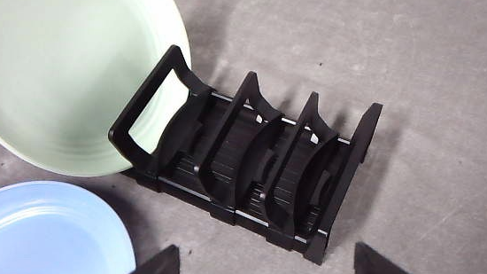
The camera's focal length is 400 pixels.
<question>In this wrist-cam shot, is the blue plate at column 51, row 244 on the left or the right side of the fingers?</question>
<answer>left</answer>
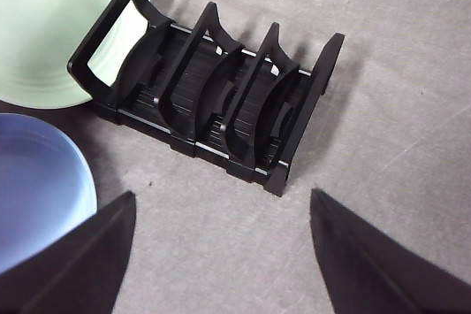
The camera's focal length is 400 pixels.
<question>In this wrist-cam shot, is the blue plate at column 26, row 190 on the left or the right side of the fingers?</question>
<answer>left</answer>
